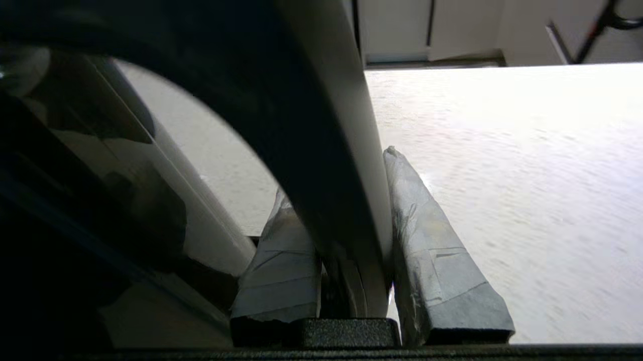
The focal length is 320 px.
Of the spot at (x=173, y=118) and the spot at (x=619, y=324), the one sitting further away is the spot at (x=173, y=118).
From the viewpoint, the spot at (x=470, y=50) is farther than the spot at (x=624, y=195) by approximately 127 centimetres.
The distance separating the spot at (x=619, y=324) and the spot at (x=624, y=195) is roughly 12 centimetres.
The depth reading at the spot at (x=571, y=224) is 27 centimetres.
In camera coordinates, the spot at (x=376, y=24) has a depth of 149 centimetres.
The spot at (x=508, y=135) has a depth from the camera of 33 centimetres.
